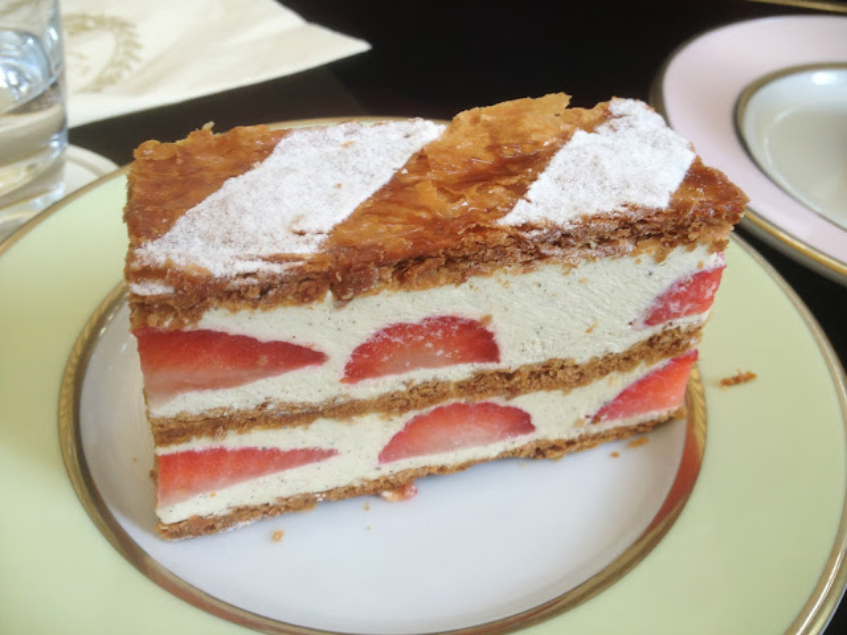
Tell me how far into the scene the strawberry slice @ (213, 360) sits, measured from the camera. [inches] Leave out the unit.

8.1

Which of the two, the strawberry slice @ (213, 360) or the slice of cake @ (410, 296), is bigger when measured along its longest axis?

slice of cake

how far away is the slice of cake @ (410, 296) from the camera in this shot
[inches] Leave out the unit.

8.3

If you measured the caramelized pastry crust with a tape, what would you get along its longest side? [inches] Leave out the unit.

4.1

